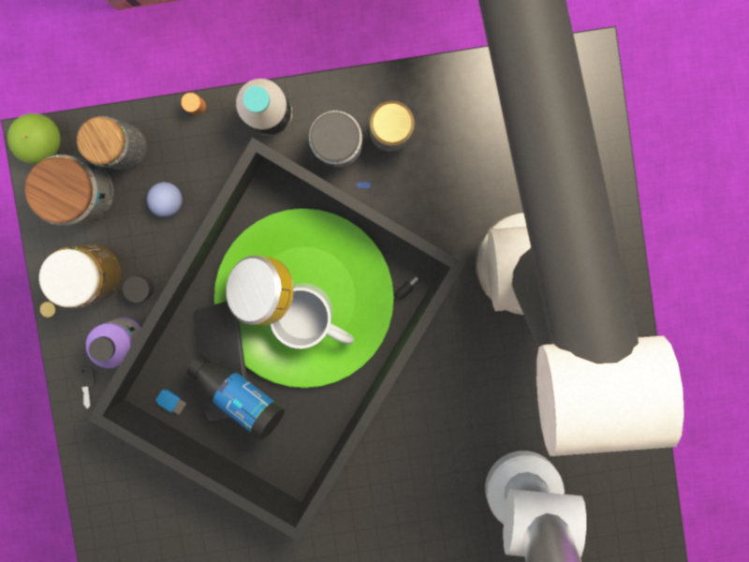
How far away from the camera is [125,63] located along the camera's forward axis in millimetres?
2287

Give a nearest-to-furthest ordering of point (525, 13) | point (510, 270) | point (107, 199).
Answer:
point (525, 13) → point (510, 270) → point (107, 199)

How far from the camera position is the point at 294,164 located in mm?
1271

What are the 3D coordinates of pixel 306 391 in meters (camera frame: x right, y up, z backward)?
(-0.091, -0.147, -1.407)

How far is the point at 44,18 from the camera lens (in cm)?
228.0

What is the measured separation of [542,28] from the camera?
3.028 ft

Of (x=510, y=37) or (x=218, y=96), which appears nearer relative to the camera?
(x=510, y=37)

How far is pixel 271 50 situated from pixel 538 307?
4.425 feet

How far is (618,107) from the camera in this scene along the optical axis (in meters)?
1.388

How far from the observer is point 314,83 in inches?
54.48

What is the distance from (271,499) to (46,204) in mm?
465

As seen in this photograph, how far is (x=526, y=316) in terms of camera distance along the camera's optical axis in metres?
1.154

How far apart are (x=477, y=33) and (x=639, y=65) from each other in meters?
0.363

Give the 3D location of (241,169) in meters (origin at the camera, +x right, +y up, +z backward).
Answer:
(-0.161, 0.135, -1.271)

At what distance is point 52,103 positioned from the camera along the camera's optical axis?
7.518 ft

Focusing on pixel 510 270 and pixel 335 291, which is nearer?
pixel 510 270

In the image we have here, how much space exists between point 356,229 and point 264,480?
1.178 ft
